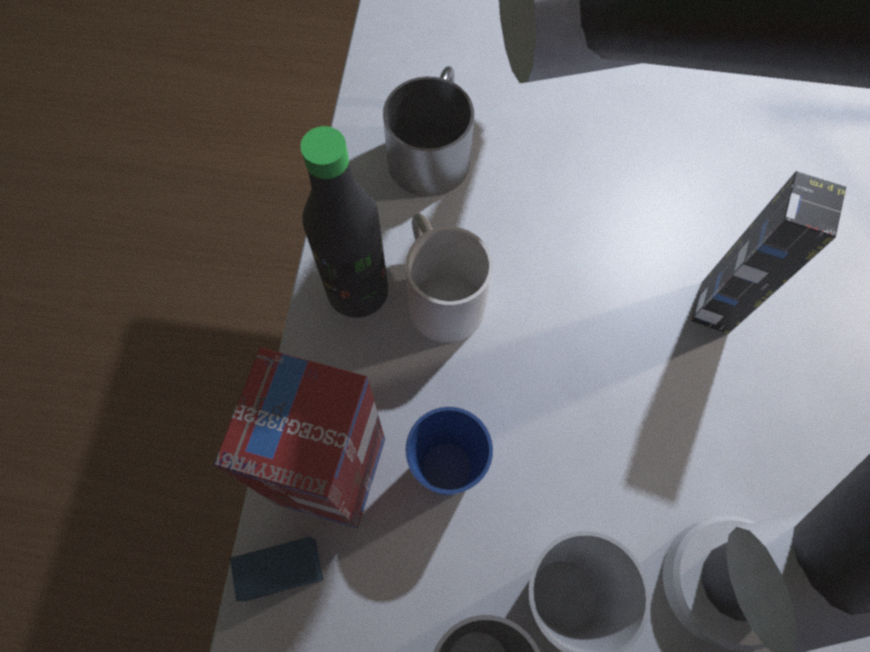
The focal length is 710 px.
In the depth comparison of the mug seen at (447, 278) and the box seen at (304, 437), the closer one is the box.
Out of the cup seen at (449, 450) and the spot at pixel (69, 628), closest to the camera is the cup seen at (449, 450).
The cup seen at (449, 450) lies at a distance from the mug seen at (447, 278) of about 17 centimeters.
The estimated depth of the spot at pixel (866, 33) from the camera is 23 centimeters.
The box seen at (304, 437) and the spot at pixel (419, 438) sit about 15 centimeters from each other.
